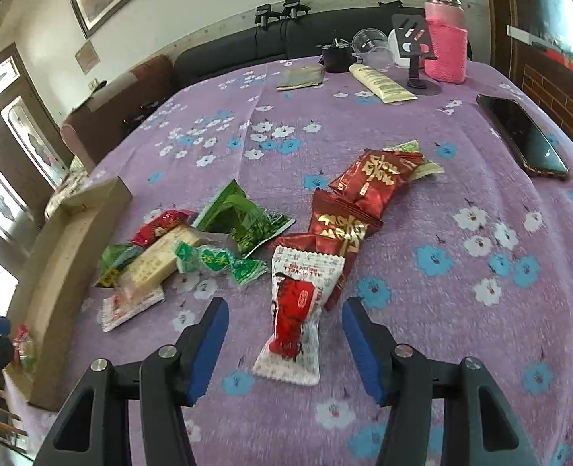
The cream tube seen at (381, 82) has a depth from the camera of 28.5 centimetres.
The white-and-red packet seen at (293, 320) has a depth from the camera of 11.8 centimetres.
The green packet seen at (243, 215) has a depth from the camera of 17.2 centimetres.
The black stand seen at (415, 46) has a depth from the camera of 25.1 centimetres.
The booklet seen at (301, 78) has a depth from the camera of 39.1 centimetres.
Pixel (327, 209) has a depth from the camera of 15.7 centimetres.
